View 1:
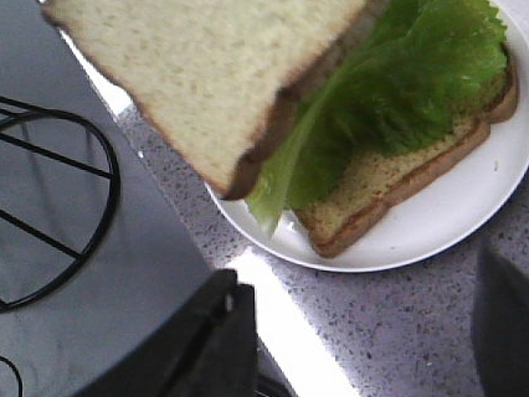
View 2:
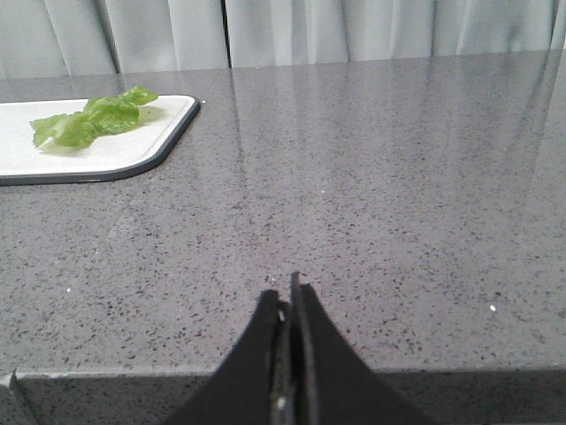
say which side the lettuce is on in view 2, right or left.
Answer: left
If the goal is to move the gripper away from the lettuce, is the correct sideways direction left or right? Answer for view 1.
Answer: left
